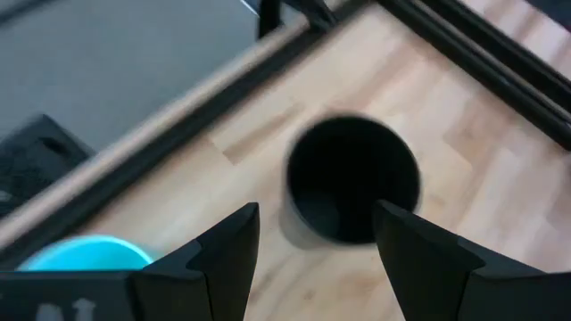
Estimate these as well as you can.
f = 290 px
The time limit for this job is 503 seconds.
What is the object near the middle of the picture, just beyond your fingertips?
A black, cup-like container
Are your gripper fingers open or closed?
My gripper fingers are open, with a gap between them.
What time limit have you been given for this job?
The time limit is 503 seconds.
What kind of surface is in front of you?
It is a light-coloured wooden surface.
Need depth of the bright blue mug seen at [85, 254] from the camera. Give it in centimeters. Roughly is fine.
Roughly 16cm.
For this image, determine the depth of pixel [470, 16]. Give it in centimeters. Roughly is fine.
Roughly 38cm.
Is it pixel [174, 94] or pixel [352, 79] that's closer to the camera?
Pixel [352, 79].
